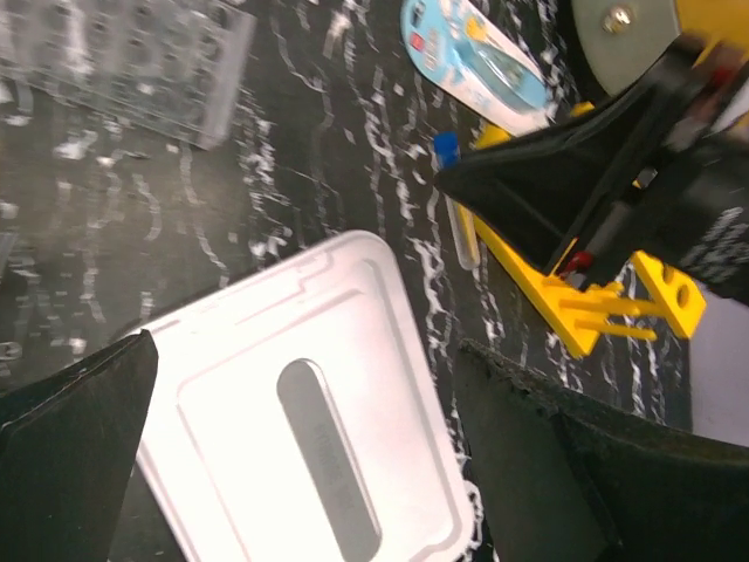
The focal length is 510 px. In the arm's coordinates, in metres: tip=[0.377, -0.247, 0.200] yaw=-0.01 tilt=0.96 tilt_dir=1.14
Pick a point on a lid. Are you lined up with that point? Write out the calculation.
Lid: at (297, 459)
Where the gripper would land if lowered straight down: (154, 306)
Gap right in the image: about 0.091 m
Gap up in the image: about -0.106 m
Image right, in the arm's axes = (cos(yaw), sin(yaw)) = (cos(-0.01), sin(-0.01)) = (1.000, -0.010)
Image up, in the arm's axes = (-sin(yaw), cos(yaw)) = (0.010, 1.000)
Move = gap right * image right + gap up * image up = 0.091 * (1.000, -0.010) + (-0.106) * (0.010, 1.000) = (0.090, -0.107) m
Goal = tip + move = (0.377, -0.247) + (0.090, -0.107) = (0.467, -0.354) m
Distance to move = sqrt(0.090^2 + (-0.107)^2) = 0.140 m
Lined up (within 0.02 m)? 0.140 >= 0.02, so no
